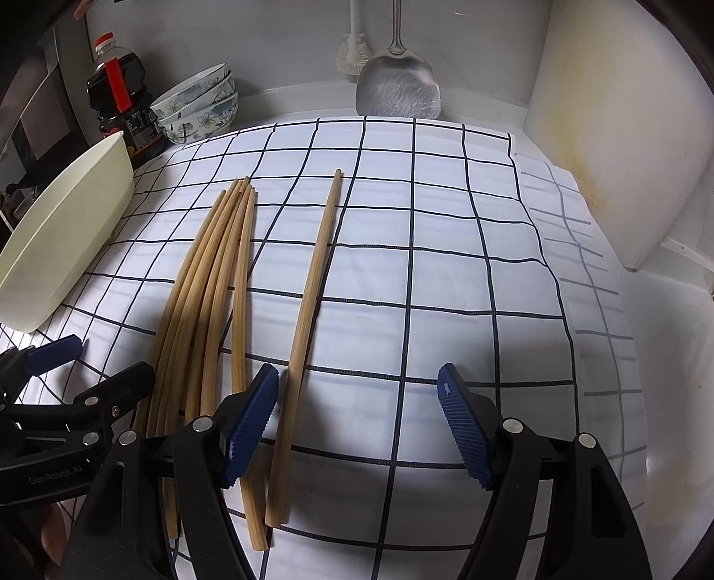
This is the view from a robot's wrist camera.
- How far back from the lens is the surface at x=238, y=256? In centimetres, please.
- 16.1 centimetres.
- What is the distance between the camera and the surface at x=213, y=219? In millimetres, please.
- Maybe 185 millimetres.
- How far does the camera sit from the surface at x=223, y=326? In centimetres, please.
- Maybe 13.5 centimetres.
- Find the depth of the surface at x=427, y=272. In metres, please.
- 0.150 metres or so.
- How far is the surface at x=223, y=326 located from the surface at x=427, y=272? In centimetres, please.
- 11.5 centimetres or so.
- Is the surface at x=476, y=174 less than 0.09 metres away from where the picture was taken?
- no
